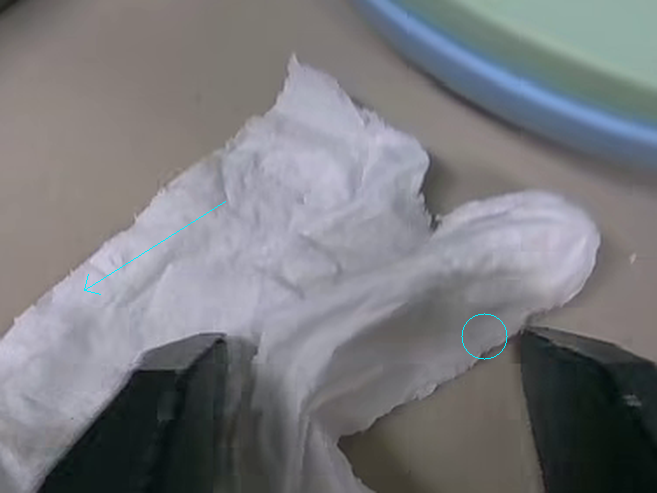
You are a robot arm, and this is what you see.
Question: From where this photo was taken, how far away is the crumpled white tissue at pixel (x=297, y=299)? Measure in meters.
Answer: Looks like 0.104 m.

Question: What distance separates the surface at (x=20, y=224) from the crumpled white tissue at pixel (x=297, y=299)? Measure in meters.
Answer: 0.059 m or so.

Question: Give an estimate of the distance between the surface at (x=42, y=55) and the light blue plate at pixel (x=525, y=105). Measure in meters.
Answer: 0.097 m

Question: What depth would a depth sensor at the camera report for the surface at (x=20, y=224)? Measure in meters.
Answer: Somewhere near 0.125 m.

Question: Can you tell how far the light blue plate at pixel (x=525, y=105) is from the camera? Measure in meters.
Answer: I'd say 0.113 m.

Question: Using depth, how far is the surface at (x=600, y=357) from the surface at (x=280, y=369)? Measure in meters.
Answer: The distance is about 0.041 m.

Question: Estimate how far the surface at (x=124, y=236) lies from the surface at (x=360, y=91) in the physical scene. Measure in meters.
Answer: Close to 0.054 m.

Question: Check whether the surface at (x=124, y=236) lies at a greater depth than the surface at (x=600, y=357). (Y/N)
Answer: Y.

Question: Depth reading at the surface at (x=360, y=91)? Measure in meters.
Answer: The surface at (x=360, y=91) sits about 0.136 m away.

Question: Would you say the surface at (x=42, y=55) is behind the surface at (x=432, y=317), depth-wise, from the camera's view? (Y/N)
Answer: Y.

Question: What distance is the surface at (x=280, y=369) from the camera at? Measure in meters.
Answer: It's roughly 0.095 m from the lens.

